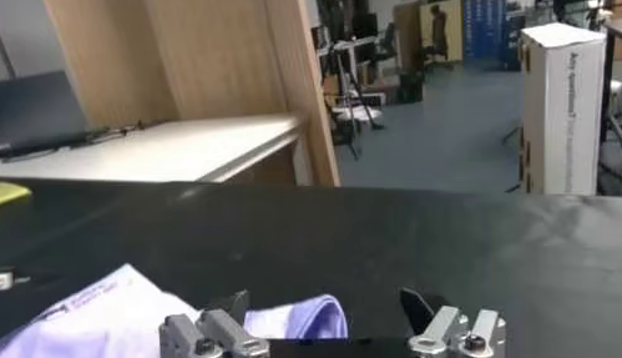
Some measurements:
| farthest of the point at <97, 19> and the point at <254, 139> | The point at <97, 19> |
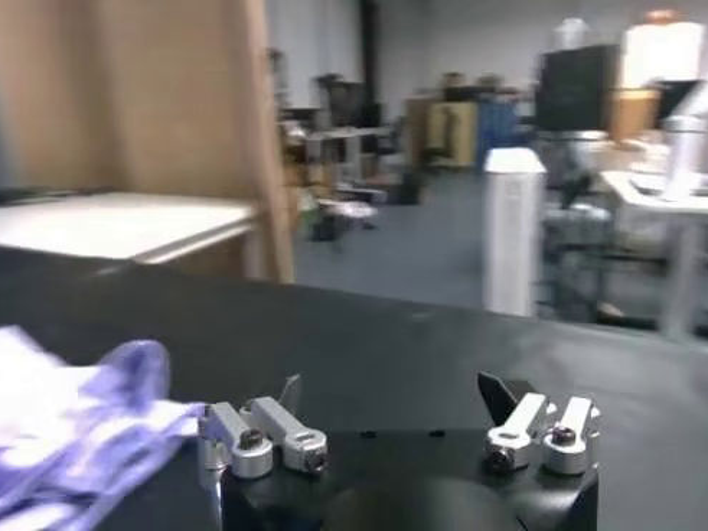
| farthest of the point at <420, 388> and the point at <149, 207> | The point at <149, 207> |
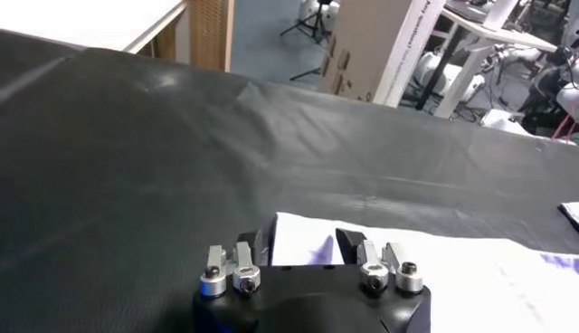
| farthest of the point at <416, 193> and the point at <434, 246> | The point at <416, 193> |
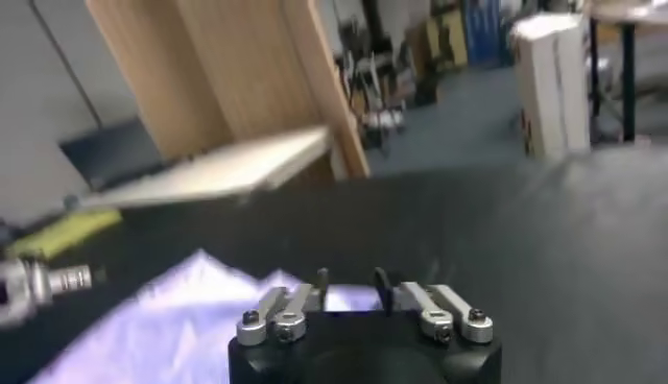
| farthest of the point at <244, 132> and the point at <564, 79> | The point at <244, 132> |
